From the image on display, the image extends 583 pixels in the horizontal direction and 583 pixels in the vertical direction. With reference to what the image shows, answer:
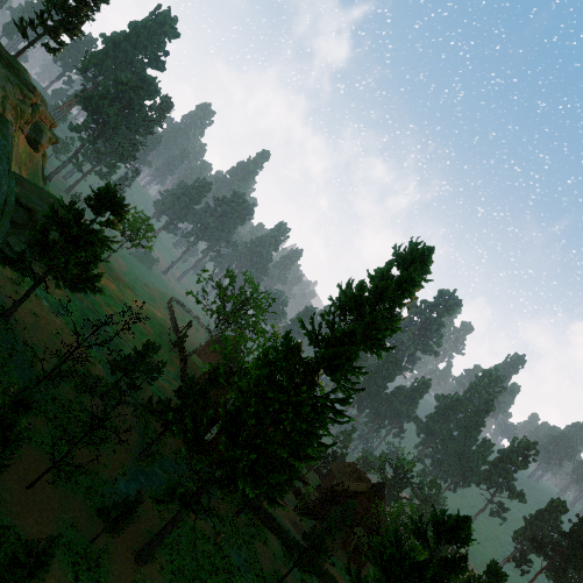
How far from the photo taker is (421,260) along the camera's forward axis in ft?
70.0

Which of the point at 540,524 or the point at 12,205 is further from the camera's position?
the point at 540,524

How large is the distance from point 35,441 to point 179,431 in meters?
8.15

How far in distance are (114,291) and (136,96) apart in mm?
50008

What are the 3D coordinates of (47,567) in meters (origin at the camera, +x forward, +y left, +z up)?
(13.45, 9.11, -10.37)

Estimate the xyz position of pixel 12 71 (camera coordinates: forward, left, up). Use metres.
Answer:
(40.37, 27.68, 21.57)

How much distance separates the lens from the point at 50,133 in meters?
49.0

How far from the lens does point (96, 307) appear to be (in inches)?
1728

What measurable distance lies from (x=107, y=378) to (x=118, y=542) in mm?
16259

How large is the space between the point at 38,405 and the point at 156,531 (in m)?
13.9

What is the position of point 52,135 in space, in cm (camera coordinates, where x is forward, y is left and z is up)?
(4982, 2971, 1913)

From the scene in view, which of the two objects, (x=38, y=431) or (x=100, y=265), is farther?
(x=100, y=265)

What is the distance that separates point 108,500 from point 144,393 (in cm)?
1566

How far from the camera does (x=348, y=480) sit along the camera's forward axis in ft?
185

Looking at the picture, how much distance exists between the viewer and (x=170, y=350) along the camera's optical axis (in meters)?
54.1

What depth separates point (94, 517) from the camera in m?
20.8

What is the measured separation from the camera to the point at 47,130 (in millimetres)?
47859

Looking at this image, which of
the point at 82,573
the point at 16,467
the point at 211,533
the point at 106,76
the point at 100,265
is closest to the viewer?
the point at 82,573

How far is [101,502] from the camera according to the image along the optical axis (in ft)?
72.2

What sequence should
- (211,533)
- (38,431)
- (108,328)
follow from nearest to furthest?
(38,431)
(211,533)
(108,328)

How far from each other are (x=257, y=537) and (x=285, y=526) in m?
6.83

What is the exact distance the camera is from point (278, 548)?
3111cm

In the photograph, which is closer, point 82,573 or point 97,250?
point 82,573
